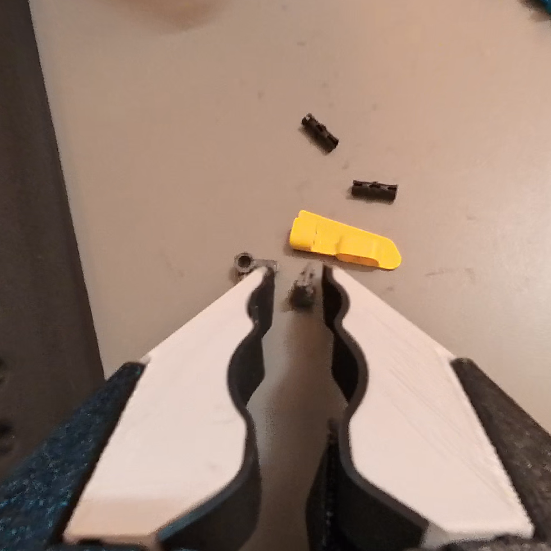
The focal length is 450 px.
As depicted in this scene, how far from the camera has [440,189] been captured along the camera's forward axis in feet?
0.532

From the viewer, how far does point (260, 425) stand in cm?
14.8

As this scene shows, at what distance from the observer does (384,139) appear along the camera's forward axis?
0.172m

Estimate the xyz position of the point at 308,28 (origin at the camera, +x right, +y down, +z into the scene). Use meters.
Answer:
(0.014, -0.098, 0.193)

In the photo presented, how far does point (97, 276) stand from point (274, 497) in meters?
0.103

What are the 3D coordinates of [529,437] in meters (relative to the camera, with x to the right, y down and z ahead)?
(0.044, 0.028, 0.072)

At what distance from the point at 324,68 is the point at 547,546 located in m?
0.176

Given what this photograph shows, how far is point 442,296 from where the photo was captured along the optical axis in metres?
0.151

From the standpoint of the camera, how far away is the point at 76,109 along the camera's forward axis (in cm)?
20.1

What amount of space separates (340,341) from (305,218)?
0.230 ft

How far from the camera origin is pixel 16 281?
0.159 meters

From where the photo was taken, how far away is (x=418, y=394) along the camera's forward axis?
82 mm

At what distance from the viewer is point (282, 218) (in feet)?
0.557

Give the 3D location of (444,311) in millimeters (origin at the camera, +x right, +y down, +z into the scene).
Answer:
(58, 13, 149)

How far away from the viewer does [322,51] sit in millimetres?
189
